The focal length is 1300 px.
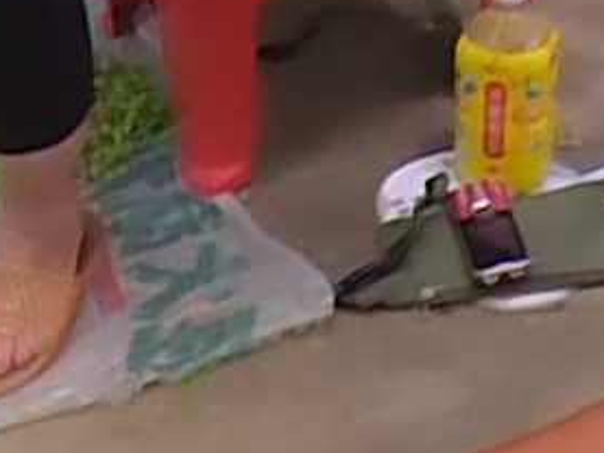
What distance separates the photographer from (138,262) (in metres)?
1.19

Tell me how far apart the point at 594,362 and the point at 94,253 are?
0.45 meters

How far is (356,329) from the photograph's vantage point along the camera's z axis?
110.1 centimetres

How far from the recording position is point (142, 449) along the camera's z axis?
1.04 metres

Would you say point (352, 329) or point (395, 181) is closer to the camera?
point (352, 329)

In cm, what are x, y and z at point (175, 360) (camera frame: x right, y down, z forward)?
(-10.7, 11.3, 109.6)

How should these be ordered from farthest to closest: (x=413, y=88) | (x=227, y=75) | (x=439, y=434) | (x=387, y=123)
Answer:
(x=413, y=88) > (x=387, y=123) > (x=227, y=75) > (x=439, y=434)

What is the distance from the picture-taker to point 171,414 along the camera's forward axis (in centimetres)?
105.6

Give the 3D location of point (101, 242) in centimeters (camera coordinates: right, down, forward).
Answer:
(-18.4, 1.5, 120.1)

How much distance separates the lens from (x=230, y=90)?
47.00 inches

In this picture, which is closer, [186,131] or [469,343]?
[469,343]

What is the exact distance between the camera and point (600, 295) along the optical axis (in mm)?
1122

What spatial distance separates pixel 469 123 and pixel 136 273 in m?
0.33

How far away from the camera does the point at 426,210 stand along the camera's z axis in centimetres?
116.4

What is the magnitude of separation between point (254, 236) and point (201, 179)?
89mm

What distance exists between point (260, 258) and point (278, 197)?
9.9cm

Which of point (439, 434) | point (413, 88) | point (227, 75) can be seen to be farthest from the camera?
point (413, 88)

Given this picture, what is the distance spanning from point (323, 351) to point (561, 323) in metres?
0.21

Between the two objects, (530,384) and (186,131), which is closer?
(530,384)

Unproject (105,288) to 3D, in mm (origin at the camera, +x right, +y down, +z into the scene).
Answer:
(-172, 55, 1144)

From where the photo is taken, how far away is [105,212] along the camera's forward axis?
1243mm

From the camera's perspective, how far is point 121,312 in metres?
1.13

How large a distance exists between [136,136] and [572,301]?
476 millimetres
